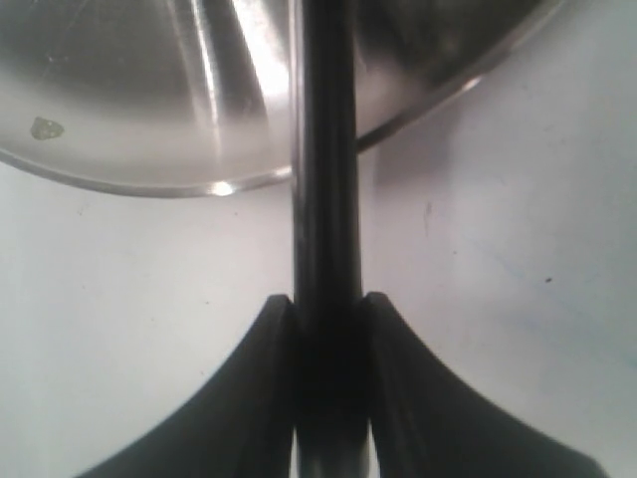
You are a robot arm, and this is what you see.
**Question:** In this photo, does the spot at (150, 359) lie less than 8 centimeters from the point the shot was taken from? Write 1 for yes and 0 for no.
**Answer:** 0

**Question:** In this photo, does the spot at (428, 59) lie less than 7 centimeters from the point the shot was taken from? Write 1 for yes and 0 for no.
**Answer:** 0

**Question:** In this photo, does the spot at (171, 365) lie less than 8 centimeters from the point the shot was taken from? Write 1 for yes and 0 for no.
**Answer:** 0

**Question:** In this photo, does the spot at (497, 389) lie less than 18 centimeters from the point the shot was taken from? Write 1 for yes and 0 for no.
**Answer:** 1

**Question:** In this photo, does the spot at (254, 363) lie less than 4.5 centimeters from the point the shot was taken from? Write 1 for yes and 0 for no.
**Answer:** 0

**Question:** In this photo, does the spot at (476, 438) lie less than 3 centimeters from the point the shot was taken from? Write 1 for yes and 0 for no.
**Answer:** 0

